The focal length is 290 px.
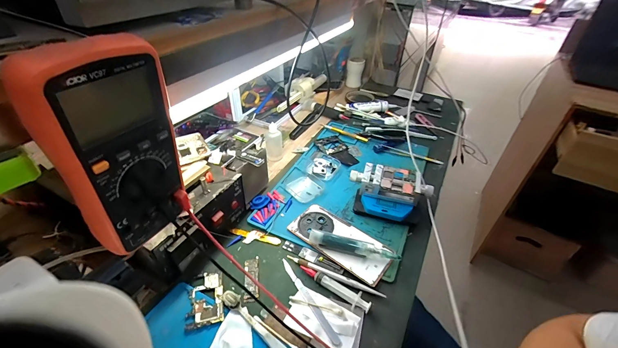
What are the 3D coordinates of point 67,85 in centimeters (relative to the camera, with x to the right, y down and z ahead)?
(-14.7, -5.4, 17.6)

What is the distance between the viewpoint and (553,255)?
1.173 meters

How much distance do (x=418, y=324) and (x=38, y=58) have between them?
2.290ft

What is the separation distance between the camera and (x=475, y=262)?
132.3cm

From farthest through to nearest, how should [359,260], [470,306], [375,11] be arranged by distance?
[470,306], [375,11], [359,260]

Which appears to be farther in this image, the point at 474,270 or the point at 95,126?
the point at 474,270

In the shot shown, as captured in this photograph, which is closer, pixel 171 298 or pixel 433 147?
pixel 171 298

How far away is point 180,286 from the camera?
0.385 m

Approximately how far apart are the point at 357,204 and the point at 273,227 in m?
0.152

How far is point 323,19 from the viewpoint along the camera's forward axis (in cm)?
69.9

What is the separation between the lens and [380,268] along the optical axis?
0.418 metres

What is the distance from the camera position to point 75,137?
19.1 centimetres

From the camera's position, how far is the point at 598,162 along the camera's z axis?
2.531 feet

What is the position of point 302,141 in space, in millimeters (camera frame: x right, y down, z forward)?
(-16, -77, 686)

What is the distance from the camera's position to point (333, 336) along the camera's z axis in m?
0.348

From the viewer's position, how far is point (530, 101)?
1.394 meters

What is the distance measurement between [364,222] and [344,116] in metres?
0.364

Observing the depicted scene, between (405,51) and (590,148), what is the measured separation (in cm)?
93.8

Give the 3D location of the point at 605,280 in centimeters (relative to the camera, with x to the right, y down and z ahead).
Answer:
(113.6, 40.8, 110.9)

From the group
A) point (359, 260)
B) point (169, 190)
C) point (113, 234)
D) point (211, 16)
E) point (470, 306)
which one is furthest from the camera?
point (470, 306)

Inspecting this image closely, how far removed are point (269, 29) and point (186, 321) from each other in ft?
1.291

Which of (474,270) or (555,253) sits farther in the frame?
(474,270)

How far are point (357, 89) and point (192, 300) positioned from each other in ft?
2.411
